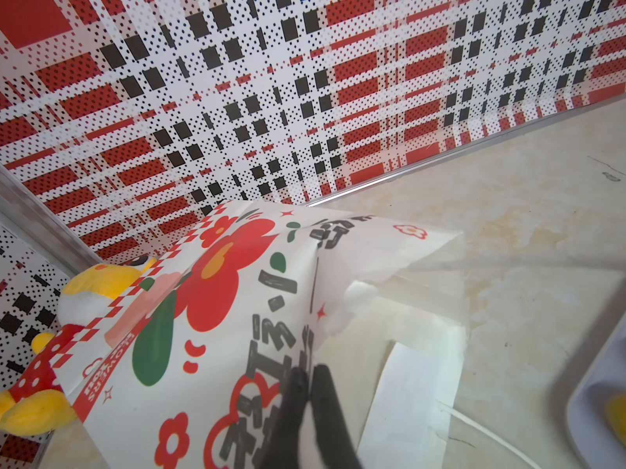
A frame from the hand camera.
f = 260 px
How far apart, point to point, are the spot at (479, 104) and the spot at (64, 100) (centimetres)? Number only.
65.0
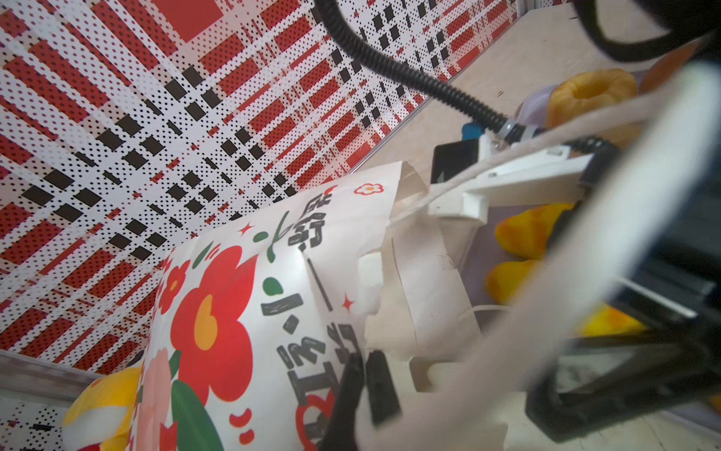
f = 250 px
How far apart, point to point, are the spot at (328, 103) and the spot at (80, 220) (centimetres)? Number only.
43.2
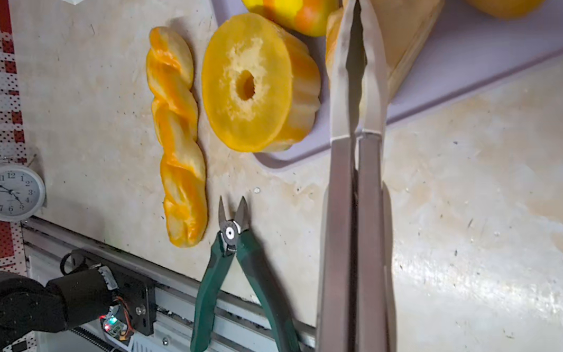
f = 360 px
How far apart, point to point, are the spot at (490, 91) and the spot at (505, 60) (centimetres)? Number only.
1.7
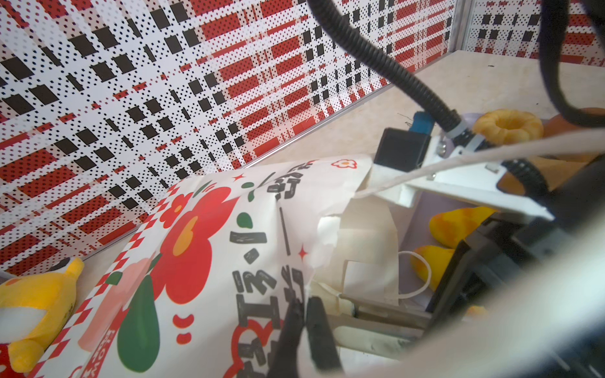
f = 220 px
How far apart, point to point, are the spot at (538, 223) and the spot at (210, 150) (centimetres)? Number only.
50.9
